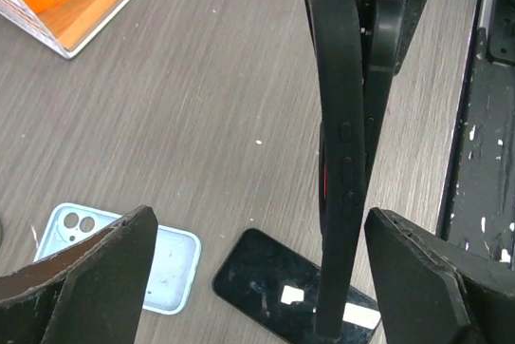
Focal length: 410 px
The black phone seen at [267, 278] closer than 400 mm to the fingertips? yes
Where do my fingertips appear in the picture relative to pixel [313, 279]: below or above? above
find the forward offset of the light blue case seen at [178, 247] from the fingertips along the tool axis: roughly 110 mm
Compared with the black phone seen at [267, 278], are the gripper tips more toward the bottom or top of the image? top
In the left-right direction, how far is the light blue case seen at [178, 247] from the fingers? left 88 mm
